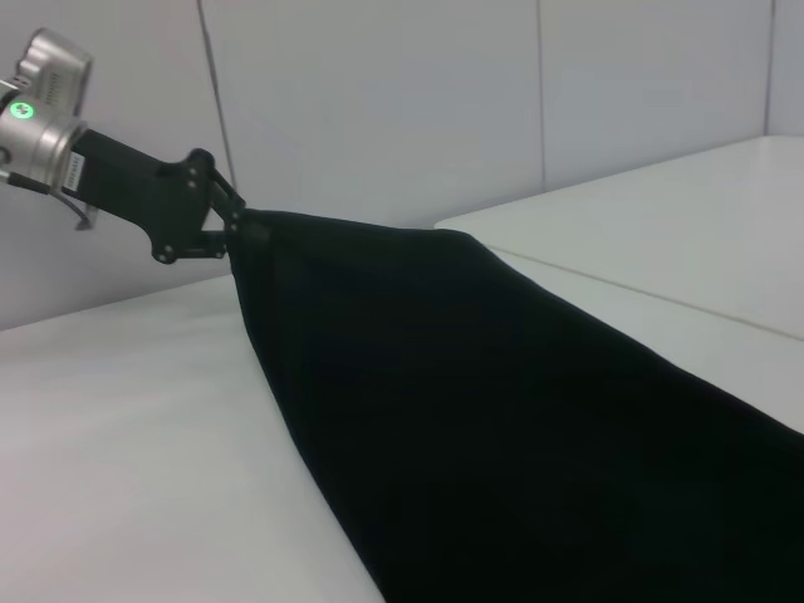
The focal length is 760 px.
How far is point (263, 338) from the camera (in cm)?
55.5
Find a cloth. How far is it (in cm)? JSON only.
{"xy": [500, 451], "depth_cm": 38.0}
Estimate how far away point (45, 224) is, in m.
0.673
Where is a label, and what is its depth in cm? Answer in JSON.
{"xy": [77, 160], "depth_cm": 54.1}
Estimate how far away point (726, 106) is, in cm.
104.3
